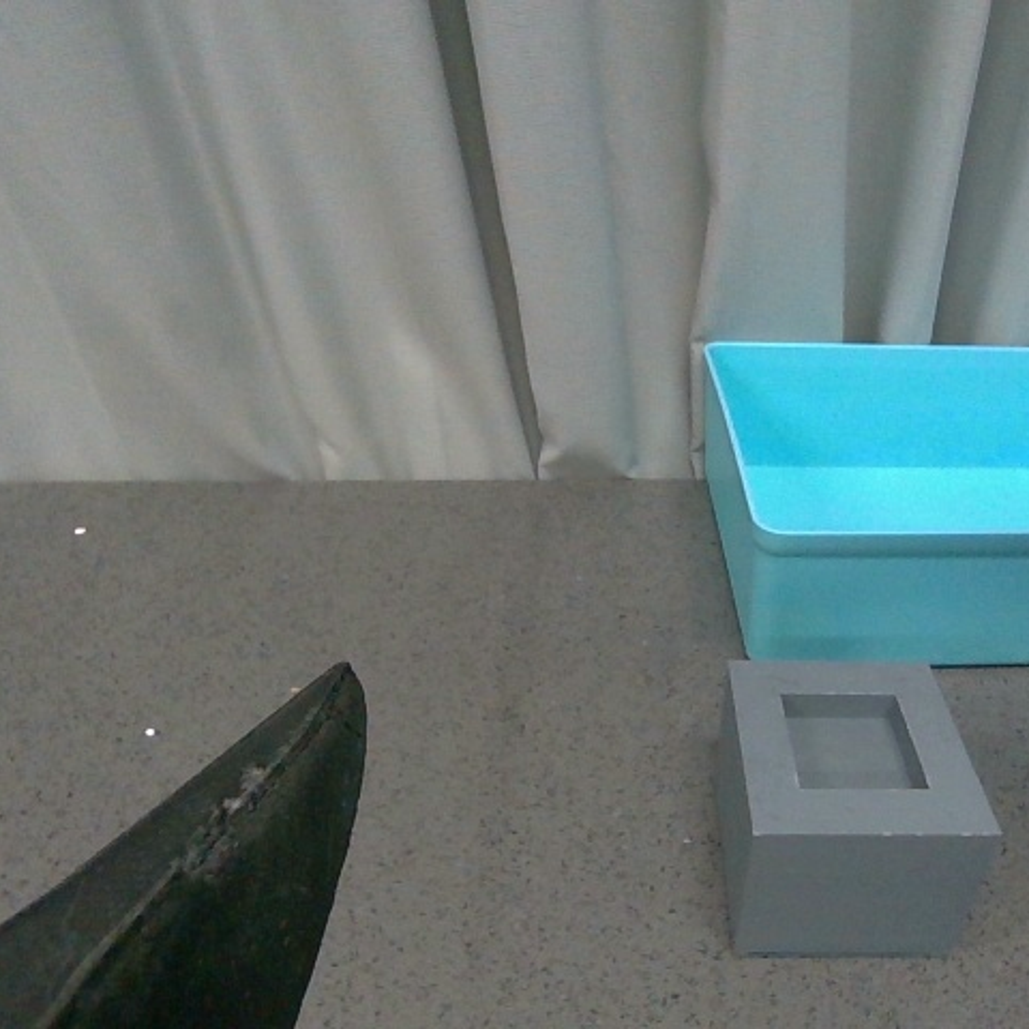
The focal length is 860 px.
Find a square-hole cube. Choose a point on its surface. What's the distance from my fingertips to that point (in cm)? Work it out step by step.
Where the fingertips would meet: at (718, 683), depth ≈ 10.2 cm
Square-hole cube: at (858, 834), depth ≈ 30.5 cm
Forward = object depth - fingertip depth = 30.5 - 10.2 = 20.3 cm
Right of the fingertips ≈ 7.1 cm
Down from the fingertips ≈ 9.1 cm
Distance = sqrt(forward^2 + right^2 + down^2) = sqrt(20.3^2 + 7.1^2 + 9.1^2) = 23.4 cm
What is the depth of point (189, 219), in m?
0.545
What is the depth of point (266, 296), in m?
0.571
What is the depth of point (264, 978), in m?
0.077
